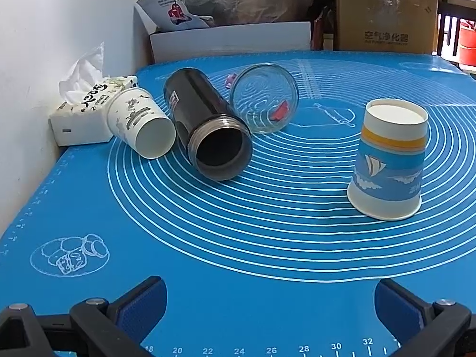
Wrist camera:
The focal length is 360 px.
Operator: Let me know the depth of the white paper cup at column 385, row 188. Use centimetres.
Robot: 27.5 cm
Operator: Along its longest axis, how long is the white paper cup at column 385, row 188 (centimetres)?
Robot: 10.0 cm
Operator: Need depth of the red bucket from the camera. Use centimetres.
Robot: 191.5 cm
